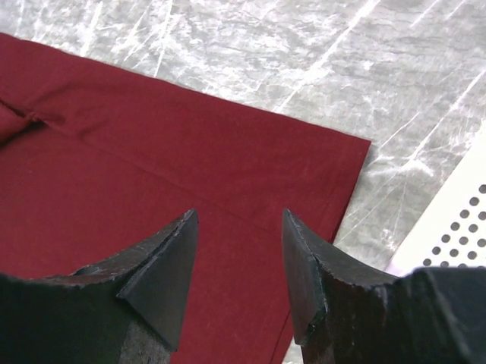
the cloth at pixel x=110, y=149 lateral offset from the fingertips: Left 15.0 centimetres
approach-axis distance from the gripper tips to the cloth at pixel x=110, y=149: 15.5 centimetres
